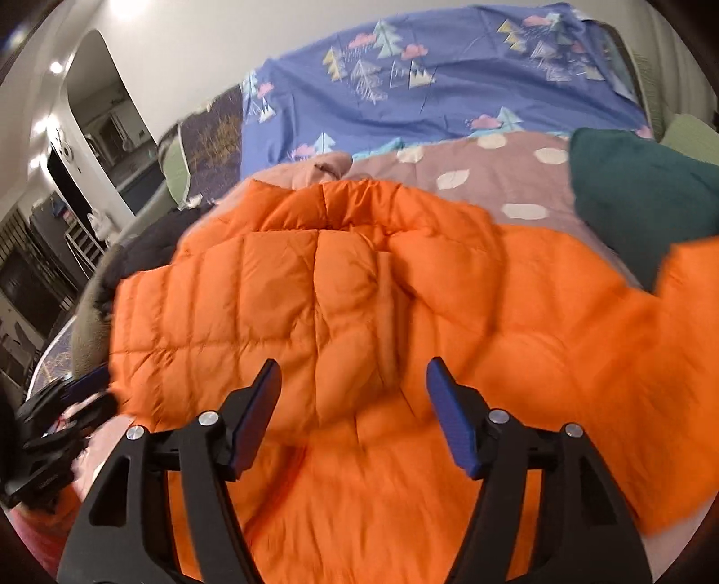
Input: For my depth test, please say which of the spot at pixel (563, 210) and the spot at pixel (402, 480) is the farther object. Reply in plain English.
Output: Probably the spot at pixel (563, 210).
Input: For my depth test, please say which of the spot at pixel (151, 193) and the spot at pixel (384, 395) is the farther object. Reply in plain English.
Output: Probably the spot at pixel (151, 193).
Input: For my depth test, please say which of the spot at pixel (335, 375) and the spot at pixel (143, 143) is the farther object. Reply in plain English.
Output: Probably the spot at pixel (143, 143).
